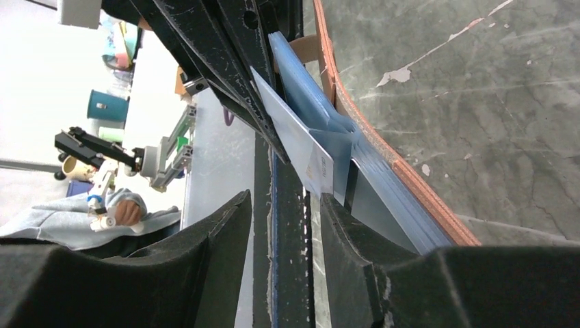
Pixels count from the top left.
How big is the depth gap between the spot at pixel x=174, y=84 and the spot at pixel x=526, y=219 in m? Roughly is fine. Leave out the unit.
2.6

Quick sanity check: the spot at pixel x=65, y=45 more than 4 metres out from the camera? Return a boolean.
false

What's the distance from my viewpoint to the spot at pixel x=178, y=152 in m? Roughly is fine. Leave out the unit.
0.8

